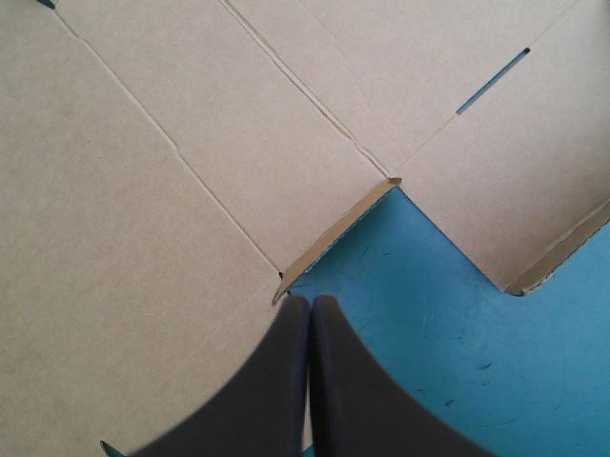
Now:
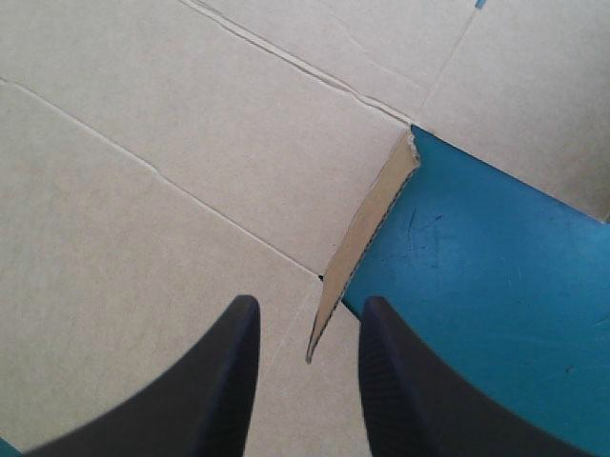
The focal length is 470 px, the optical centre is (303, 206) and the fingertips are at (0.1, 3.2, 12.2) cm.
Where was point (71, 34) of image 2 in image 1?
[149, 22]
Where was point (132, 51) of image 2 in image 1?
[195, 53]
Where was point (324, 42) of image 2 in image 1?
[345, 99]
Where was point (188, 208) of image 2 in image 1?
[190, 185]
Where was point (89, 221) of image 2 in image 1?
[96, 170]
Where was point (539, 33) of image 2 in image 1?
[493, 144]
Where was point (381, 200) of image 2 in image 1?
[350, 220]
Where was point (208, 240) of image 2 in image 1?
[196, 217]
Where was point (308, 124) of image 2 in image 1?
[312, 152]
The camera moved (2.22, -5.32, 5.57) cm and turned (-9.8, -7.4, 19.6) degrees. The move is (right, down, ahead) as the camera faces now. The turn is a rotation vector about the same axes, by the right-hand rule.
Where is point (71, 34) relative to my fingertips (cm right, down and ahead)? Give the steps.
Same point in image 1: (149, 22)
Lens distortion: small
Without the rotation = (149, 22) rotated by (9.8, 7.4, -19.6) degrees = (137, -10)
Parallax in x = 137 - 71 = 66 px
Pixels from centre = 137 - 303 = -166 px
Depth = (focal length * move right - pixels from centre * move ahead) / parallax = (470 * 2.22 - (-166) * 5.57) / 66 = (1043.4 - (-924.62)) / 66 = 1968.02 / 66 = 29.8 cm
Right of the camera: about -14.5 cm
Down from the camera: about -10.7 cm
From the fingertips = (right, down, depth) - fingertips = (-14.5, -10.7, 29.8) - (0.1, 3.2, 12.2) = (-14.6, -13.9, 17.6) cm
Between the fingers? no
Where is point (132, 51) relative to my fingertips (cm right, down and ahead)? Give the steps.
Same point in image 1: (195, 53)
Lens distortion: small
Without the rotation = (195, 53) rotated by (9.8, 7.4, -19.6) degrees = (191, 3)
Parallax in x = 191 - 132 = 59 px
Pixels from centre = 191 - 303 = -112 px
Depth = (focal length * move right - pixels from centre * move ahead) / parallax = (470 * 2.22 - (-112) * 5.57) / 59 = (1043.4 - (-623.84)) / 59 = 1667.24 / 59 = 28.3 cm
Right of the camera = (x - centre x) * depth / focal length = (132 - 303) * 28.3 / 470 = -10.3 cm
Down from the camera = (y - centre y) * depth / focal length = (51 - 206) * 28.3 / 470 = -9.3 cm
From the fingertips = (right, down, depth) - fingertips = (-10.3, -9.3, 28.3) - (0.1, 3.2, 12.2) = (-10.4, -12.5, 16.1) cm
Between the fingers? no
